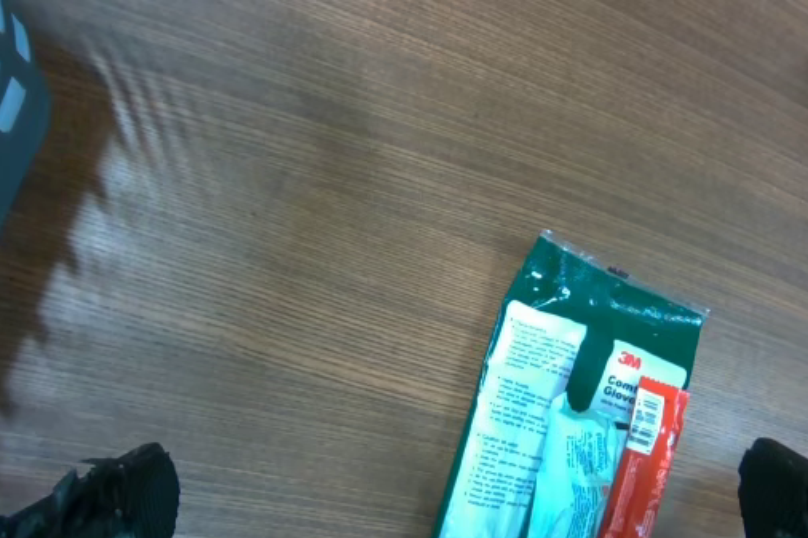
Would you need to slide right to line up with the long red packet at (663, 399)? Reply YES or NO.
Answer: YES
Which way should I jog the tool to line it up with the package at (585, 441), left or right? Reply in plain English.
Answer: For alignment with the package at (585, 441), the direction of travel is right.
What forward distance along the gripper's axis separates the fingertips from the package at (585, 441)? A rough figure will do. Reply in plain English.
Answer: The along-axis distance from the fingertips to the package at (585, 441) works out to 16 cm.
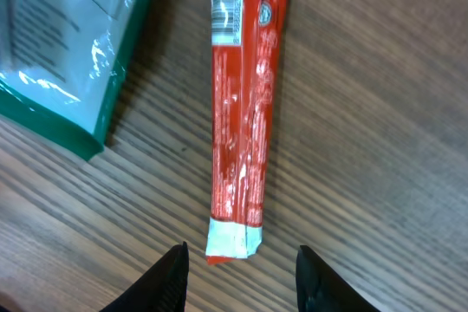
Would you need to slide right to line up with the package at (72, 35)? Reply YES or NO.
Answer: NO
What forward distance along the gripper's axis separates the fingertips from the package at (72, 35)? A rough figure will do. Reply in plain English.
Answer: The along-axis distance from the fingertips to the package at (72, 35) works out to 6 cm.
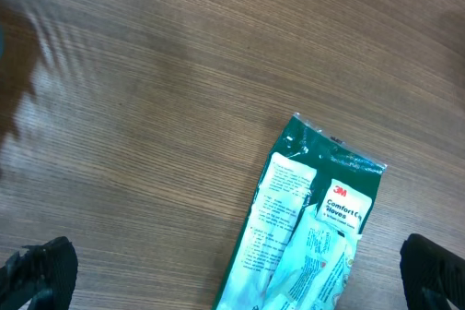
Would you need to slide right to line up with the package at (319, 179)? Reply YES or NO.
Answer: YES
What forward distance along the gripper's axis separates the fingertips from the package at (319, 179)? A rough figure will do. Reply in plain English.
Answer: The along-axis distance from the fingertips to the package at (319, 179) works out to 20 cm.
